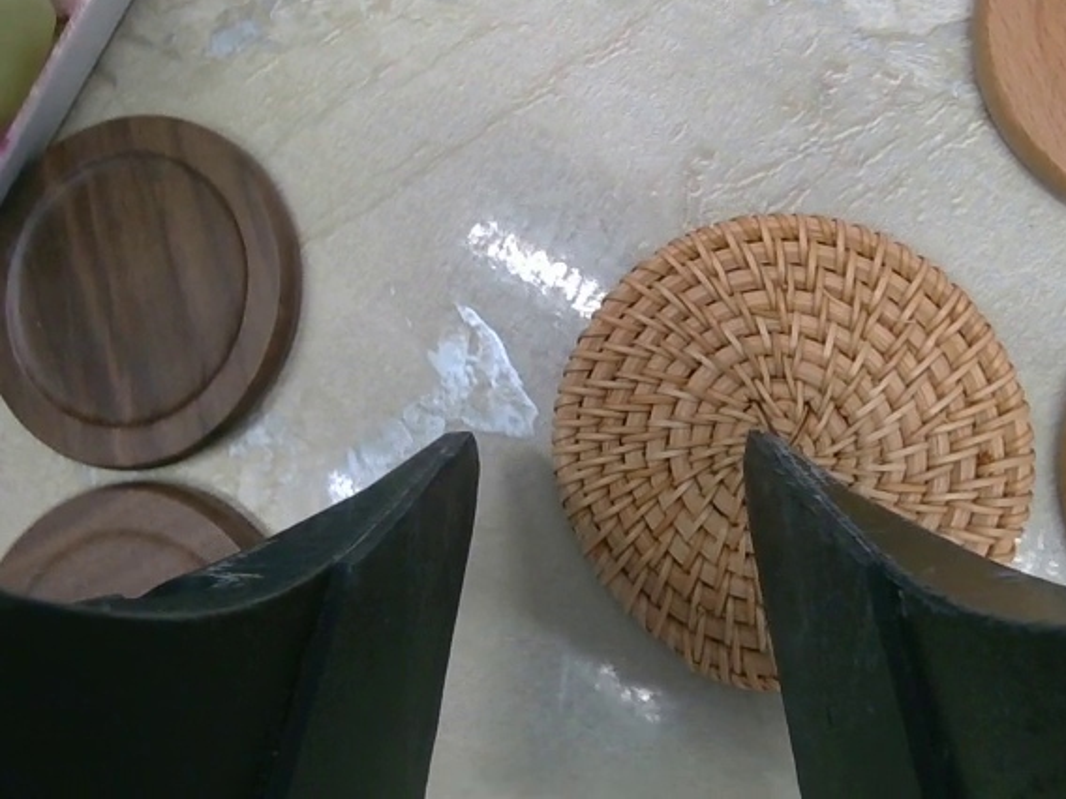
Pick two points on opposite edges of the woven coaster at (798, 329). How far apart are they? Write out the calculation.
True size ~ 9.5 cm
Edge pixels: (583, 543), (985, 321)
Apparent size = sqrt((985 - 583)**2 + (543 - 321)**2) = 459 px
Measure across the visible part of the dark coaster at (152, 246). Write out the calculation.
True size ~ 8.7 cm
Edge pixels: (151, 119), (151, 464)
Apparent size = 464 - 119 = 345 px
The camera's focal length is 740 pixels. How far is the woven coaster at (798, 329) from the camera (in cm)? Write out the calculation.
Depth = focal length * true size / apparent size = 740 * 9.5 / 459 = 15.3 cm
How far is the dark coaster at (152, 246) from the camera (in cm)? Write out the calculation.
Depth = focal length * true size / apparent size = 740 * 8.7 / 345 = 18.7 cm
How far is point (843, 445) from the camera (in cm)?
15.0
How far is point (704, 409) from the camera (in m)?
0.156
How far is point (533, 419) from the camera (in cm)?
17.0
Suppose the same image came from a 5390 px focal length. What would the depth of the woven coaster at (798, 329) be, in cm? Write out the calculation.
Depth = focal length * true size / apparent size = 5390 * 9.5 / 459 = 111.6 cm
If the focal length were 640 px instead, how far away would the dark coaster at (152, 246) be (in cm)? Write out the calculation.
Depth = focal length * true size / apparent size = 640 * 8.7 / 345 = 16.1 cm
